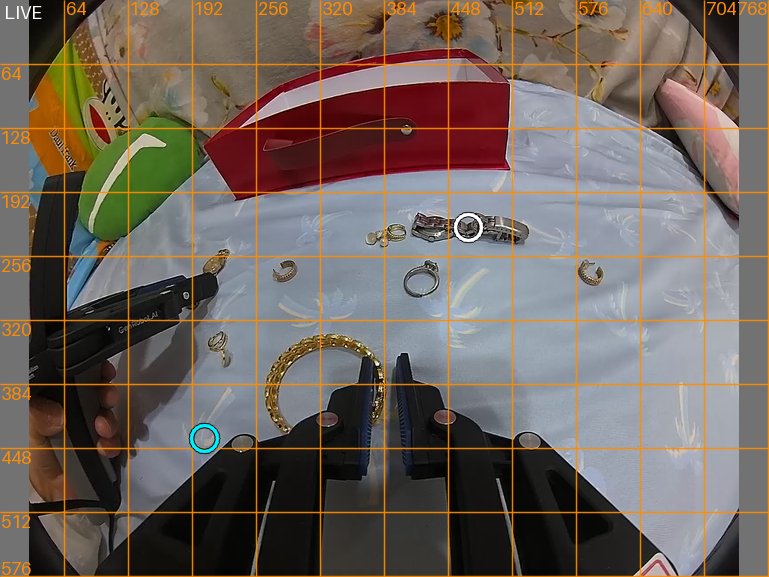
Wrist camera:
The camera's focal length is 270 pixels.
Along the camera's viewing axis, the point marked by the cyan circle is 4.5 inches out.
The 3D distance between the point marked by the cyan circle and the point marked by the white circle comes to 8.4 inches.
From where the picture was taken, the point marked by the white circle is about 7.1 inches away.
